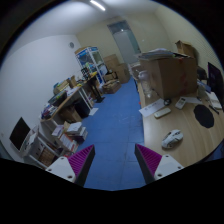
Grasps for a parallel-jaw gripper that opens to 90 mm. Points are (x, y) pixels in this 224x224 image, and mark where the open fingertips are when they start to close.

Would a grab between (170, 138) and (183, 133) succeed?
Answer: No

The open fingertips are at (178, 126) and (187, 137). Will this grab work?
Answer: No

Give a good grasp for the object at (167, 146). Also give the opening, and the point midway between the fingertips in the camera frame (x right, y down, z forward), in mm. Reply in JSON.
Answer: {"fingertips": [[167, 133], [177, 145]], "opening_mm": 90, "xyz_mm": [286, 129, 325]}

